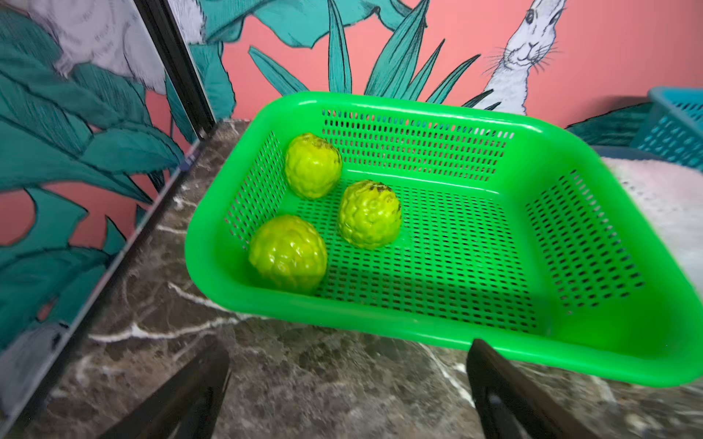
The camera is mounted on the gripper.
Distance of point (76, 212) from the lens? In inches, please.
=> 10.3in
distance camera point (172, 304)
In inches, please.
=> 9.7in
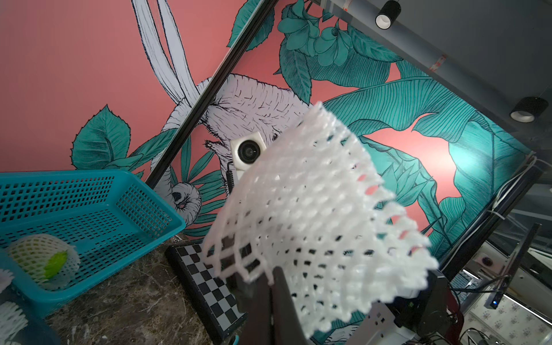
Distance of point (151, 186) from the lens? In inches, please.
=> 31.2in
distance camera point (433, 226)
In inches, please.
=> 25.9in
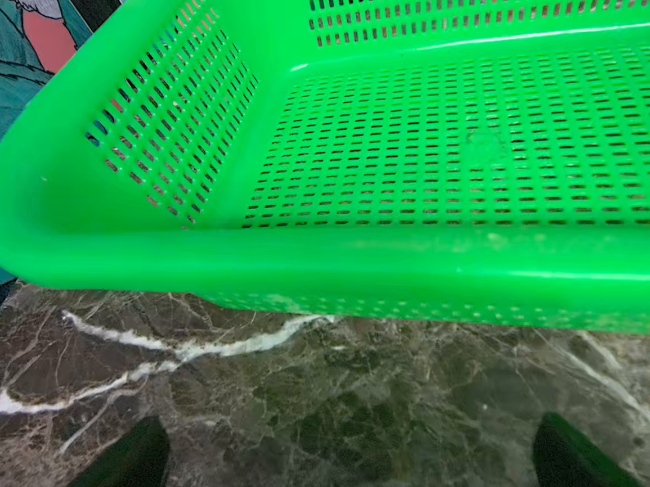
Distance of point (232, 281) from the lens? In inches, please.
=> 3.8in
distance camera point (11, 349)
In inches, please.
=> 8.8in
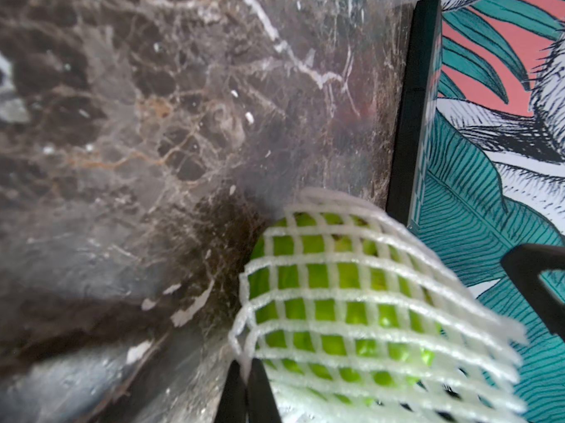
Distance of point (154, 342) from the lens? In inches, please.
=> 3.3in
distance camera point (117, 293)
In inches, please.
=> 2.8in
